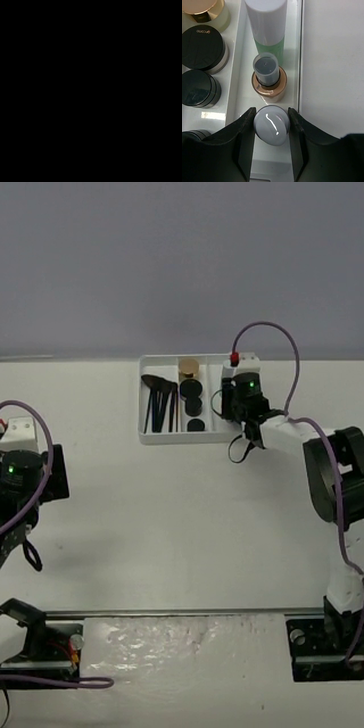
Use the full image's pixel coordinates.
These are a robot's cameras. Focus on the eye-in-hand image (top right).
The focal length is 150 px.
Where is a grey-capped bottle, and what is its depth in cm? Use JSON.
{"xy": [272, 128], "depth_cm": 11.0}
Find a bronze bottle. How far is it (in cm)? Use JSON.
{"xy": [269, 84], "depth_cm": 13.1}
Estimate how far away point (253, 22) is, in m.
0.111
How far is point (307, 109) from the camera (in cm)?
20.0
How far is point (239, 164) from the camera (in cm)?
8.0
